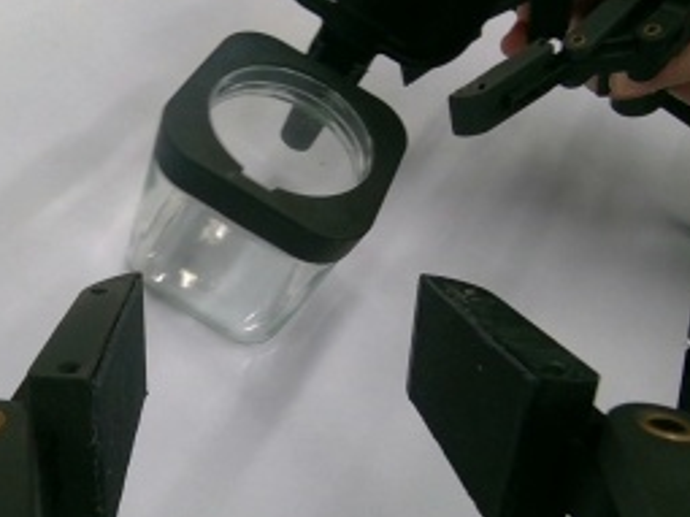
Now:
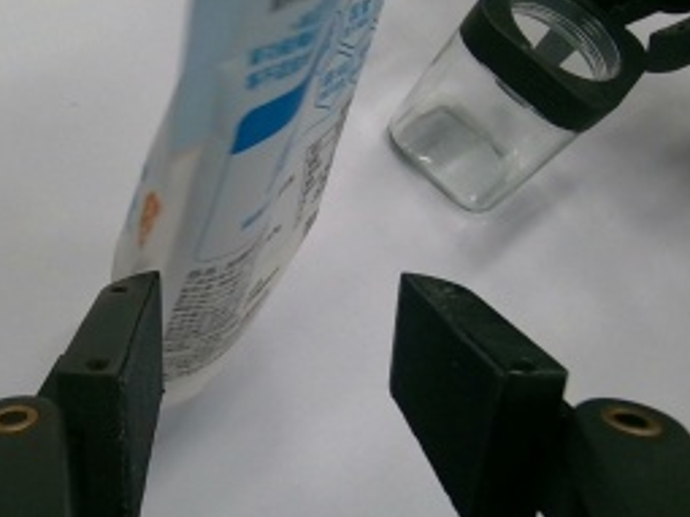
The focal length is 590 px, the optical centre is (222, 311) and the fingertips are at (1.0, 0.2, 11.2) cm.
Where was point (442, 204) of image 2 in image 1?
[214, 343]
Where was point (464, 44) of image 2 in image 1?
[164, 173]
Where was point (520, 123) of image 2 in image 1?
[268, 255]
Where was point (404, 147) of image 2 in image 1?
[152, 279]
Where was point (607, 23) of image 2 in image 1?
[348, 93]
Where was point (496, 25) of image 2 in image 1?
[188, 152]
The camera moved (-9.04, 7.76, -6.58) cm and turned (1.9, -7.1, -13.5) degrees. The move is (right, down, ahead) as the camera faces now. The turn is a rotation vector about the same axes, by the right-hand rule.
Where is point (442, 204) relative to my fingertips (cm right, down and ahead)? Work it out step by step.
Match in image 1: (214, 343)
Lens distortion: small
Without the rotation = (214, 343) rotated by (-1.9, 7.1, 13.5) degrees = (277, 369)
Shift in x = 277 - 442 = -165 px
Pixels from centre = 277 - 222 = 55 px
Depth = (focal length · move right - pixels from centre · move ahead) / shift = (590 · (-9.04) - 55 · (-6.58)) / (-165) = (-5333.6 - (-361.9)) / (-165) = -4971.7 / (-165) = 30.1 cm
Right of the camera = (x - centre x) · depth / focal length = (442 - 222) · 30.1 / 590 = 11.2 cm
Down from the camera = (y - centre y) · depth / focal length = (204 - 311) · 30.1 / 590 = -5.5 cm
Offset = (right, down, depth) - fingertips = (11.2, -5.5, 30.1) - (1.0, 0.2, 11.2) = (10.2, -5.7, 18.9) cm
Is that point where the fingertips would close? no
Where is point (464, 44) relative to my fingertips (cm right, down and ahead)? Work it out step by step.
Match in image 1: (164, 173)
Lens distortion: small
Without the rotation = (164, 173) rotated by (-1.9, 7.1, 13.5) degrees = (268, 192)
Shift in x = 268 - 464 = -196 px
Pixels from centre = 268 - 222 = 46 px
Depth = (focal length · move right - pixels from centre · move ahead) / shift = (590 · (-9.04) - 46 · (-6.58)) / (-196) = (-5333.6 - (-302.68)) / (-196) = -5030.92 / (-196) = 25.7 cm
Right of the camera ≈ 10.6 cm
Down from the camera ≈ -11.8 cm
Offset = (right, down, depth) - fingertips = (10.6, -11.8, 25.7) - (1.0, 0.2, 11.2) = (9.6, -12.0, 14.5) cm
Is that point where the fingertips would close? no
